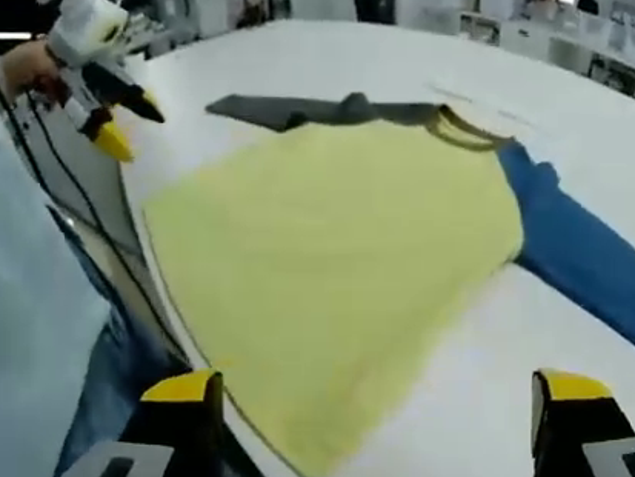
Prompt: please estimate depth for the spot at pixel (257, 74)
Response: about 0.773 m

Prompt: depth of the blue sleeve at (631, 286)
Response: about 0.196 m

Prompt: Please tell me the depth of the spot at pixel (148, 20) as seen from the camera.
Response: about 4.362 m

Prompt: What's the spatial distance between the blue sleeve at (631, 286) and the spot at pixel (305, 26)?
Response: about 1.684 m

